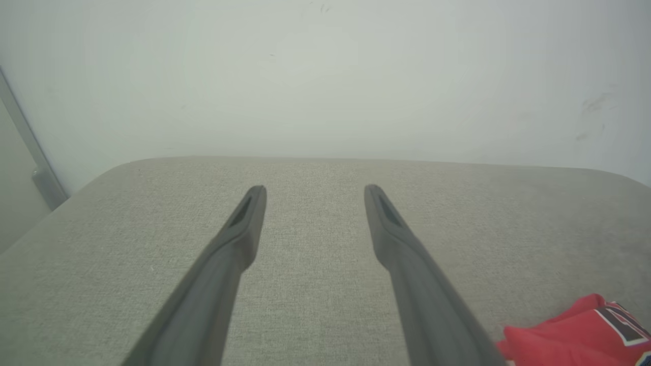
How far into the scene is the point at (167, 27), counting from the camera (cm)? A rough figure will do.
50
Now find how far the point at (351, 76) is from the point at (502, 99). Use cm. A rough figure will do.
38
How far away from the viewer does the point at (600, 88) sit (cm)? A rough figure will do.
59
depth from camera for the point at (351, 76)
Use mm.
559
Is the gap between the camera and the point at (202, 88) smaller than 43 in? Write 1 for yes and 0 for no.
1
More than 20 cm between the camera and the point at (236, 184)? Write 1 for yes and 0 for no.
1
